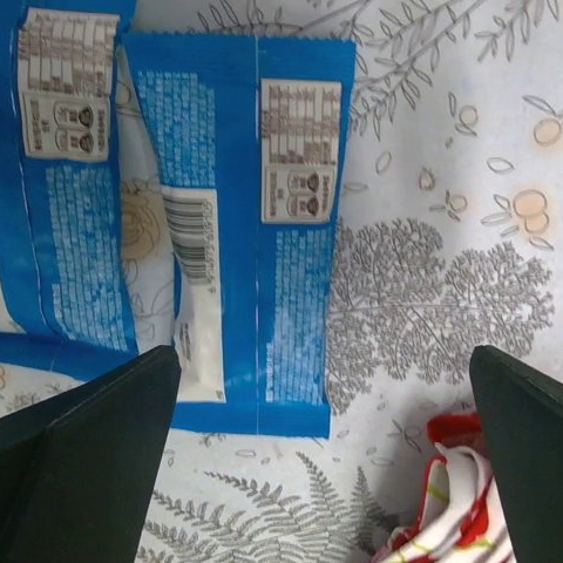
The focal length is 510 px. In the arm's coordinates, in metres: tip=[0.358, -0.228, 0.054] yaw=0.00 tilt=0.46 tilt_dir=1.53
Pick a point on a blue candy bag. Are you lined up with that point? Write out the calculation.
Blue candy bag: at (243, 96)
Where the gripper would land: (326, 306)
Gap right in the image ≈ -0.024 m
Gap up in the image ≈ 0.069 m
Image right, in the arm's axes = (cos(yaw), sin(yaw)) = (cos(0.00), sin(0.00)) = (1.000, 0.000)
Image up, in the arm's axes = (-sin(yaw), cos(yaw)) = (0.000, 1.000)
Move = gap right * image right + gap up * image up = -0.024 * (1.000, 0.000) + 0.069 * (0.000, 1.000) = (-0.024, 0.069) m
Goal = tip + move = (0.358, -0.228) + (-0.024, 0.069) = (0.334, -0.159) m
Length of the move = sqrt((-0.024)^2 + 0.069^2) = 0.073 m
Lined up (within 0.02 m)? 0.073 >= 0.02, so no
